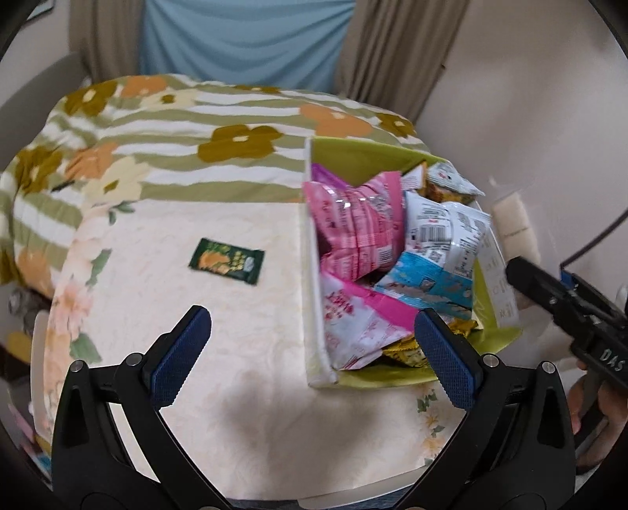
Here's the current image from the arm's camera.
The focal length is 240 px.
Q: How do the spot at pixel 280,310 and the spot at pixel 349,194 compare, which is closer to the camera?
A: spot at pixel 349,194
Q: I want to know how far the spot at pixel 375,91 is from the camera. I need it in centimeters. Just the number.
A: 120.5
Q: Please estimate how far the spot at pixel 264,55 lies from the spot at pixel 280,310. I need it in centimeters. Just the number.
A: 138.2
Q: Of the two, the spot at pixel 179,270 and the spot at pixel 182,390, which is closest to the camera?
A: spot at pixel 182,390
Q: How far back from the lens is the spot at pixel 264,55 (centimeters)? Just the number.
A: 105.5
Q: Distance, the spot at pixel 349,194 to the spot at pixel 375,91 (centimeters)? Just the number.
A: 131.6
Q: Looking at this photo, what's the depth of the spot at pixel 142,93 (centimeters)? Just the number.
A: 79.6
